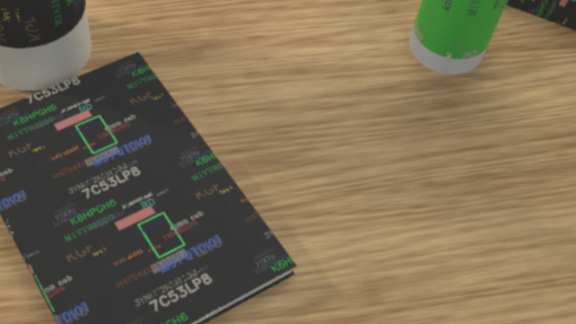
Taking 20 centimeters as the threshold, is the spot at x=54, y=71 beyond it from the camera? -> Yes.
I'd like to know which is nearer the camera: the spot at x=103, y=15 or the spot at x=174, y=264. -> The spot at x=174, y=264.
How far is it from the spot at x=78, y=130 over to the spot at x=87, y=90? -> 3.3 centimeters.
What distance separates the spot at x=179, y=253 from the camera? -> 44.4 centimeters.
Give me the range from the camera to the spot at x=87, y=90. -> 50.5 centimeters.
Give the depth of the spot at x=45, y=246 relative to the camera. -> 43.7 centimeters.
